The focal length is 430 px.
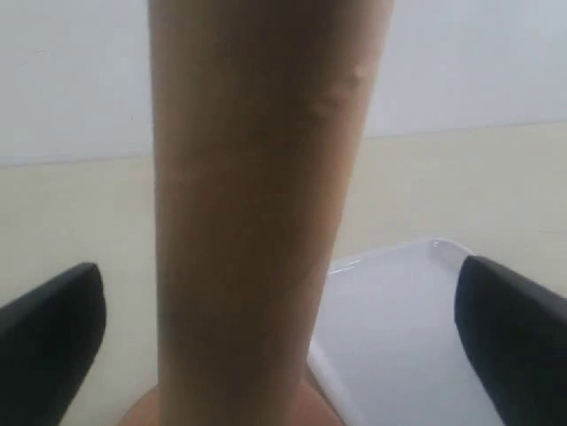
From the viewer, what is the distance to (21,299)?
0.091 meters

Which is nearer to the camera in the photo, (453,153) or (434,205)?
(434,205)

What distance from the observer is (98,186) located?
0.449m

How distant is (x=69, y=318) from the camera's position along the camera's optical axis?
10.2cm

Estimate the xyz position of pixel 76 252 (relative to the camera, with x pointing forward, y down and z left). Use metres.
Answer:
(0.363, 0.049, 0.169)

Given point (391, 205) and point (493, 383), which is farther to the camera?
point (391, 205)

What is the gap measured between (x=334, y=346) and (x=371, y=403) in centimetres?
4.5

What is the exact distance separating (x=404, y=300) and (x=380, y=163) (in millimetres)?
241

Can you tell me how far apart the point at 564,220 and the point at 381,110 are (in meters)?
0.252

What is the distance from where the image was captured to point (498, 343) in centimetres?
10.3

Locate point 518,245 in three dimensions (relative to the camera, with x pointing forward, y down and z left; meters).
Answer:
(0.436, 0.052, -0.235)

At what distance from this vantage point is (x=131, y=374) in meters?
0.275

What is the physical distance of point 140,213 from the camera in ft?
1.371

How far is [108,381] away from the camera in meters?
0.270

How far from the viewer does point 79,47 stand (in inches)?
16.26

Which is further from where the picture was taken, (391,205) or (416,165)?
(416,165)

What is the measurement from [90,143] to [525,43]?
588 mm
